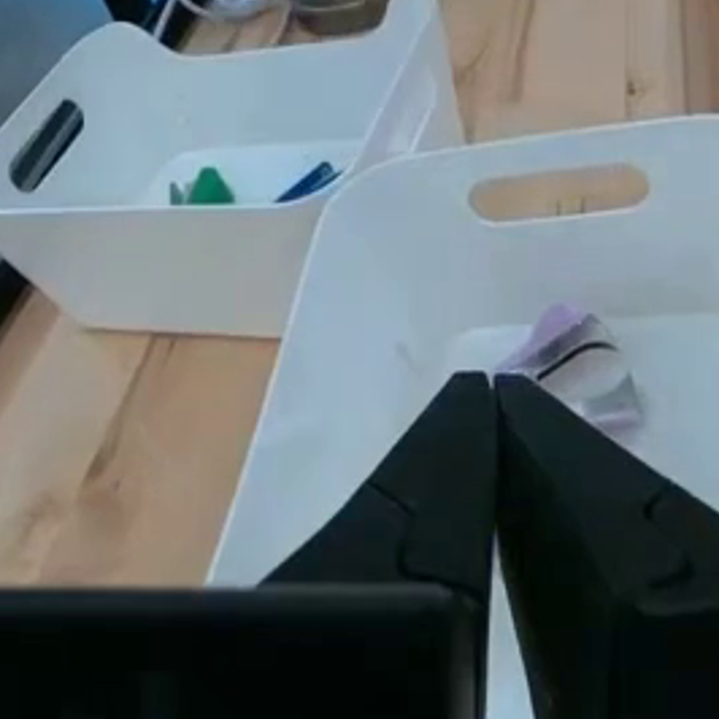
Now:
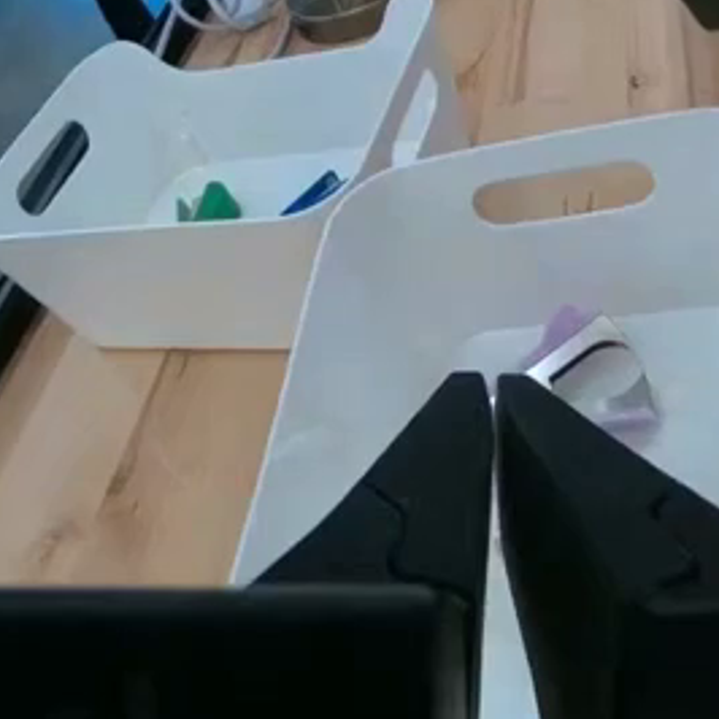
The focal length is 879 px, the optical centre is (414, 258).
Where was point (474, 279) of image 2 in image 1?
[465, 275]
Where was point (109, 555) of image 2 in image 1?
[89, 535]
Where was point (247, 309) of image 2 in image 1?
[237, 295]
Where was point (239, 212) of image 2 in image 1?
[232, 198]
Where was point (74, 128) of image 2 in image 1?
[67, 107]
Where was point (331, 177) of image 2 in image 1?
[325, 167]
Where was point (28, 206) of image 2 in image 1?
[19, 183]
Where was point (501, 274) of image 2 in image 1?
[493, 271]
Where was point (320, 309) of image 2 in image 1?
[312, 297]
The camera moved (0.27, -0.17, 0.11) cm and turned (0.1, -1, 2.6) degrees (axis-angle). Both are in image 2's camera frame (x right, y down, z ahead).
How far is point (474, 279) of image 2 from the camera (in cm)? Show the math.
Match in image 1: (465, 275)
Lens distortion: small
Corrected for the turn = (465, 275) rotated by (-0.1, 1, -2.6) degrees = (481, 274)
Disparity in x = 481 − 474 = 7 px, too small to triangulate
Depth by eye ≈ 30.0 cm
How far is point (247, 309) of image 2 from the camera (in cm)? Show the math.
Match in image 1: (237, 295)
Lens distortion: small
Corrected for the turn = (237, 295) rotated by (-0.1, 1, -2.6) degrees = (255, 304)
Disparity in x = 255 − 247 = 8 px, too small to triangulate
Depth by eye ≈ 33.7 cm
